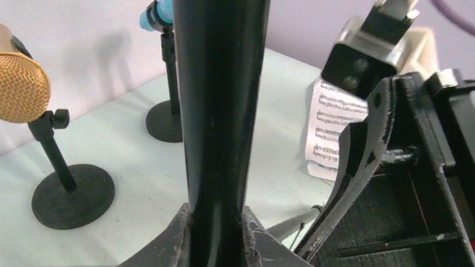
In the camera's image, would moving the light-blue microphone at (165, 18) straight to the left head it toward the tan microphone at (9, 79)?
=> yes
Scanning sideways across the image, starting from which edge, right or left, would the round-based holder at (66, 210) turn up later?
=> right
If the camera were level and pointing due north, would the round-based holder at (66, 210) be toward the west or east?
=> west
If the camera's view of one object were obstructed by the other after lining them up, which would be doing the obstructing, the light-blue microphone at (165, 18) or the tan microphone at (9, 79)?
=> the tan microphone
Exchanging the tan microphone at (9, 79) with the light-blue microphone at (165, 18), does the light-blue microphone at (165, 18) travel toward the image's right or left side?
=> left
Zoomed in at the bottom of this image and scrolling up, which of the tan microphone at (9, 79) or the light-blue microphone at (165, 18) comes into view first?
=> the tan microphone
